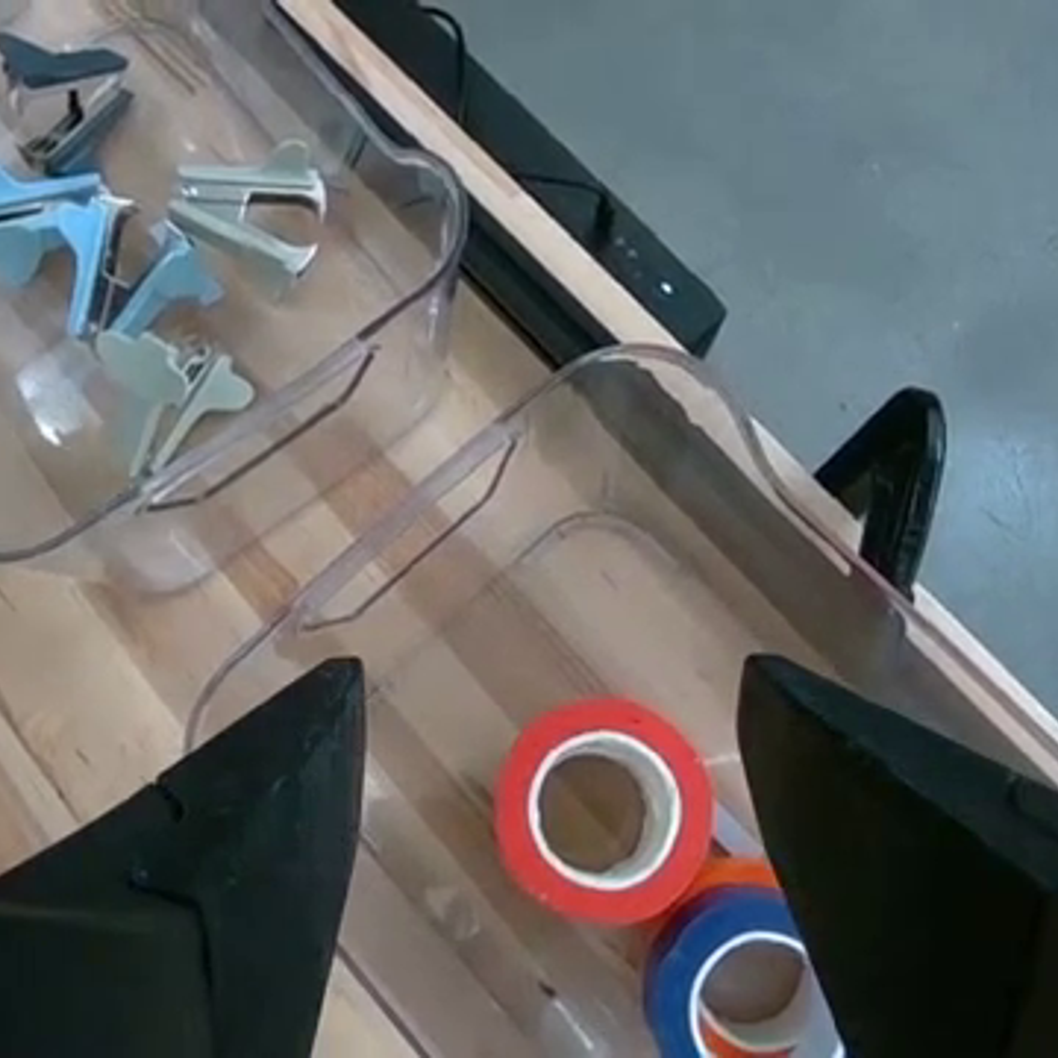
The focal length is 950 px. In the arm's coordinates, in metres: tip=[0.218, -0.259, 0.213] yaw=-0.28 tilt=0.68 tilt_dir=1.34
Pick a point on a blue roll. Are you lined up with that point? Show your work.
Blue roll: pixel (747, 994)
Where the gripper would land if it went straight down: (534, 781)
Error right in the picture ≈ 0.065 m
Error up in the picture ≈ -0.059 m
Picture right, in the arm's axes = (cos(yaw), sin(yaw)) = (cos(-0.28), sin(-0.28)) = (0.961, -0.276)
Picture up, in the arm's axes = (-sin(yaw), cos(yaw)) = (0.276, 0.961)
Move = error right × picture right + error up × picture up = 0.065 × (0.961, -0.276) + (-0.059) × (0.276, 0.961) = (0.046, -0.075) m
New position = tip + move = (0.218, -0.259) + (0.046, -0.075) = (0.264, -0.334) m
Length of the move = √(0.046² + (-0.075)²) = 0.088 m
Lined up (within 0.02 m)? 0.088 ≥ 0.02, so no
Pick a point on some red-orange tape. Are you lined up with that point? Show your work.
Red-orange tape: pixel (603, 809)
Where the gripper would land if it went straight down: (534, 781)
Error right in the picture ≈ 0.024 m
Error up in the picture ≈ -0.005 m
Picture right, in the arm's axes = (cos(yaw), sin(yaw)) = (cos(-0.28), sin(-0.28)) = (0.961, -0.276)
Picture up, in the arm's axes = (-sin(yaw), cos(yaw)) = (0.276, 0.961)
Move = error right × picture right + error up × picture up = 0.024 × (0.961, -0.276) + (-0.005) × (0.276, 0.961) = (0.022, -0.011) m
New position = tip + move = (0.218, -0.259) + (0.022, -0.011) = (0.240, -0.270) m
Length of the move = √(0.022² + (-0.011)²) = 0.025 m
Lined up (within 0.02 m)? 0.025 ≥ 0.02, so no
